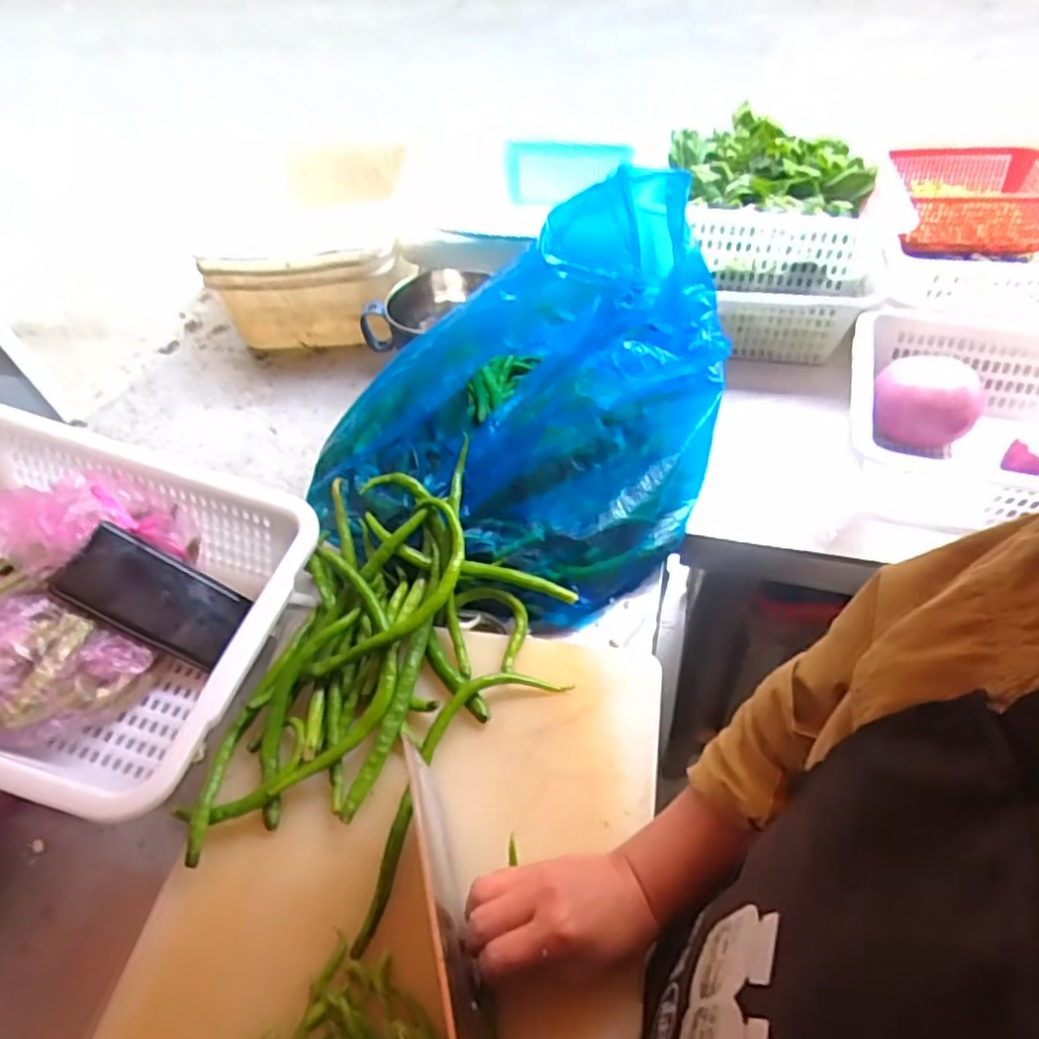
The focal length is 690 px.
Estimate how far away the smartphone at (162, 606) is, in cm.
61.2
